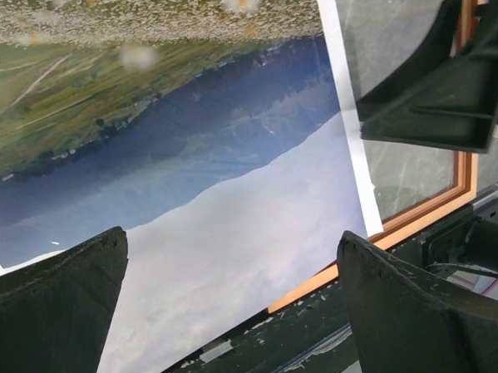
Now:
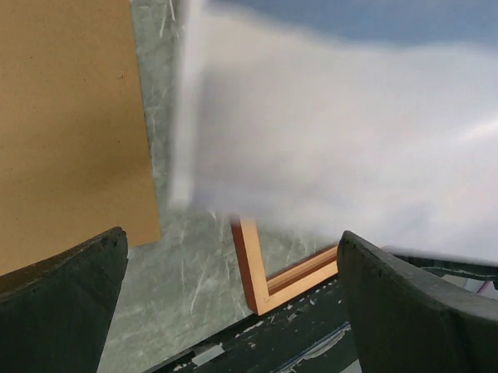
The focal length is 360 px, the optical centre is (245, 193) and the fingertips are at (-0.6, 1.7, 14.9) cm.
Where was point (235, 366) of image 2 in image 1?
[243, 362]
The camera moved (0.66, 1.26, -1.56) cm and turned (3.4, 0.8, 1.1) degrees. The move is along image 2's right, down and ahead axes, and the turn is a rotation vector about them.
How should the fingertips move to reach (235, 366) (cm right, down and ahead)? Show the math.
Same point in image 1: (243, 362)
Lens distortion: small
Corrected for the turn = (243, 362) rotated by (-3.4, -0.8, -1.1) degrees = (241, 389)
Disparity in y = 389 - 366 = 23 px
Pixels from centre = 389 - 193 = 196 px
Depth = (focal length · move down - pixels from centre · move ahead) / disparity = (360 · 1.26 - 196 · (-1.56)) / 23 = (453.6 - (-305.76)) / 23 = 759.36 / 23 = 33.0 cm
Right of the camera = (x - centre x) · depth / focal length = (235 - 245) · 33.0 / 360 = -0.9 cm
Down from the camera = (y - centre y) · depth / focal length = (366 - 193) · 33.0 / 360 = 15.9 cm
From the fingertips = (right, down, depth) - fingertips = (-0.9, 15.9, 33.0) - (-0.6, 1.7, 14.9) = (-0.3, 14.2, 18.1) cm
If I closed now, would that point be between the fingertips? no
